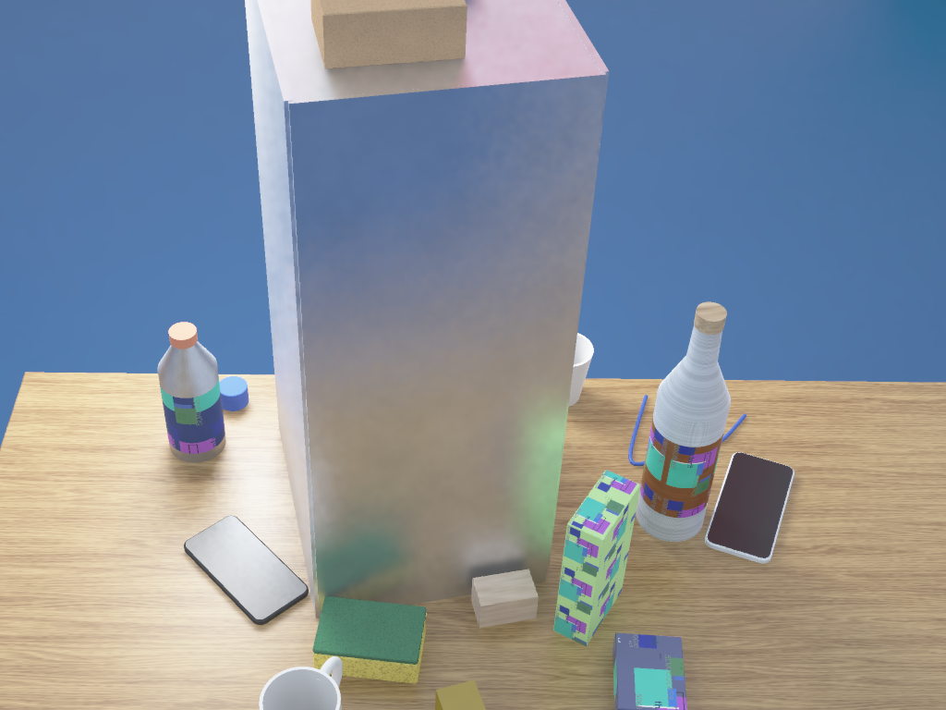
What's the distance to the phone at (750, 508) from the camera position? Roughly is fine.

roughly 152 cm

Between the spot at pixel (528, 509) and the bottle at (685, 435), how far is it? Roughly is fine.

roughly 18 cm

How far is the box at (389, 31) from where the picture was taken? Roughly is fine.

roughly 101 cm

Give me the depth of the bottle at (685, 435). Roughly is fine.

roughly 138 cm

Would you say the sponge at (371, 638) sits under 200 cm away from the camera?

yes

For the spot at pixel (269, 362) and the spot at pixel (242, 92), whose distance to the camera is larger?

the spot at pixel (242, 92)

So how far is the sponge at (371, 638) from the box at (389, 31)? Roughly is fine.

roughly 61 cm

